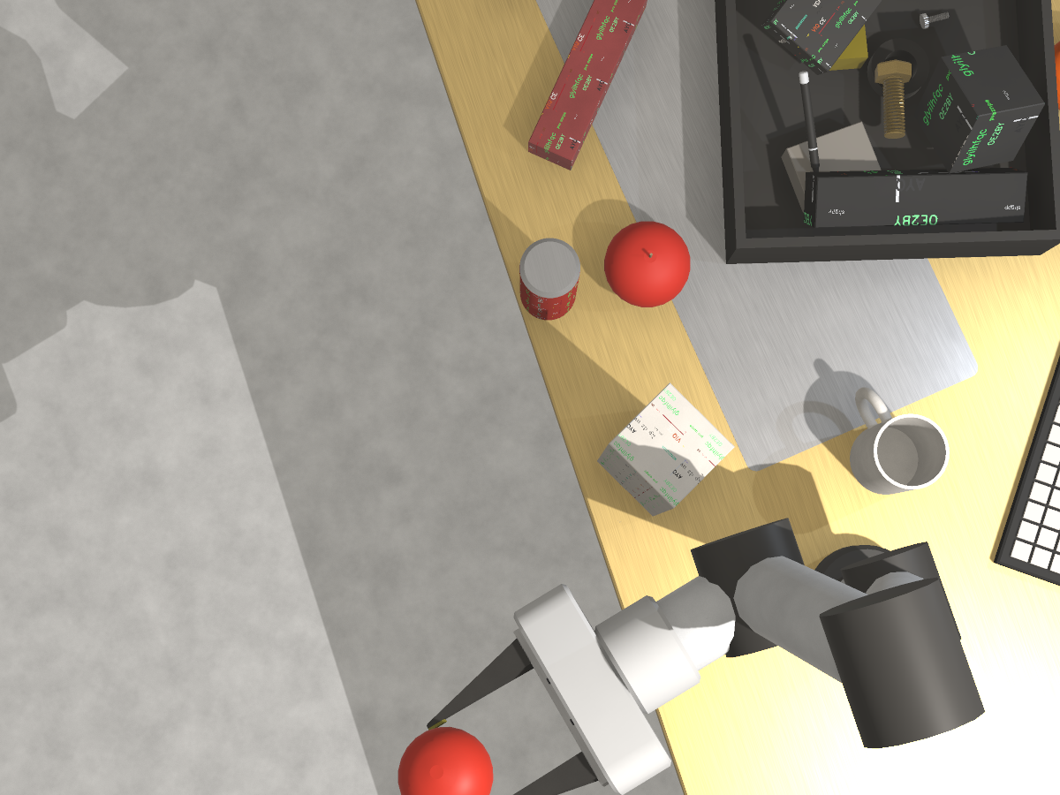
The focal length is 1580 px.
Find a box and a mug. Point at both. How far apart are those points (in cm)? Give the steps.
Box: at (978, 109), depth ≈ 139.6 cm
Mug: at (898, 449), depth ≈ 148.7 cm
Offset in the image plane ≈ 30.7 cm
Depth offset = 148.7 - 139.6 = 9.1 cm
Straight-line distance = sqrt(offset in the image plane^2 + depth offset^2) = sqrt(30.7^2 + 9.1^2) = 32.0 cm
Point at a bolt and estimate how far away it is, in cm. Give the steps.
Location: (893, 94)
Edges: (893, 60), (893, 138)
Span in the image = 138 - 60 = 78 px
Actual span ≈ 7.2 cm
Depth = focal length * actual span / span in the image = 1580 * 7.2 / 78 = 145.8 cm
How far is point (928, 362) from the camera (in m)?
1.499
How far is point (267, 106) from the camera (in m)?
2.461
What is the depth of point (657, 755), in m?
1.115
